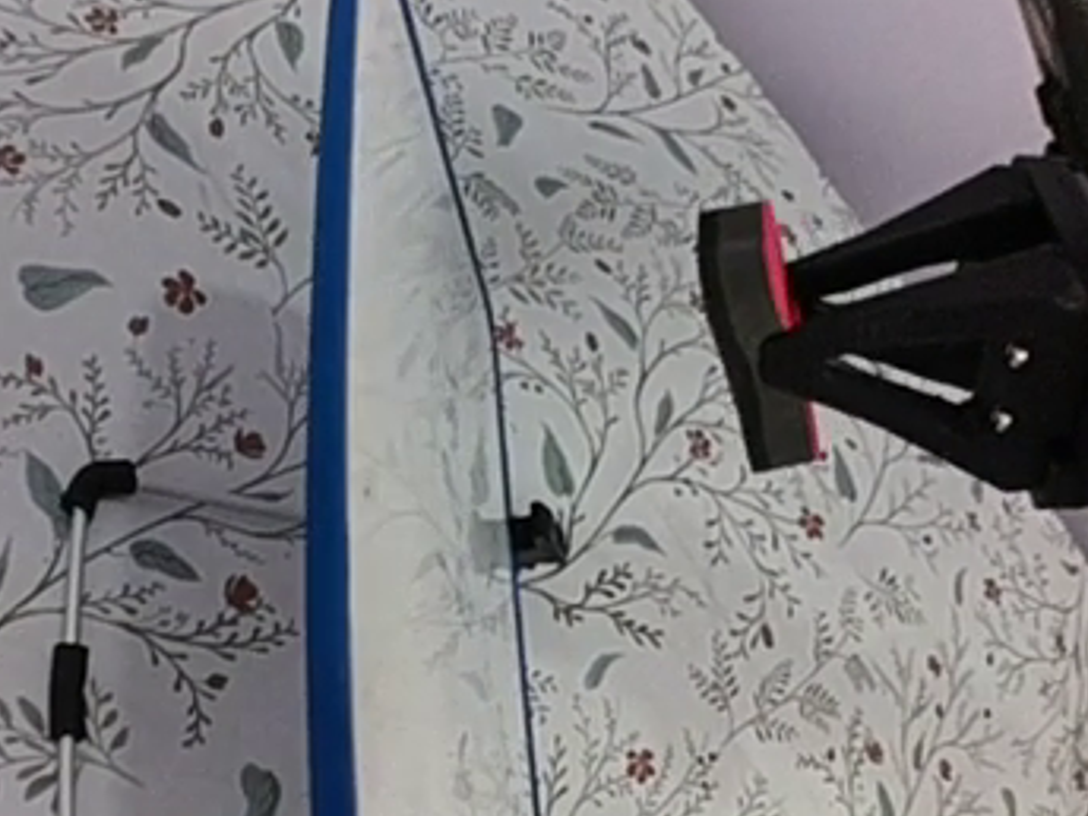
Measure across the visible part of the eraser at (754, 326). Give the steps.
Physical size: about 7.0 cm
Opposite edges: (728, 209), (785, 465)
Size in pixels = sqrt((785 - 728)^2 + (465 - 209)^2) = 262 px
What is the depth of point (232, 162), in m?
0.399
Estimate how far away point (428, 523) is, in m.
0.213
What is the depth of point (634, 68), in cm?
63.5
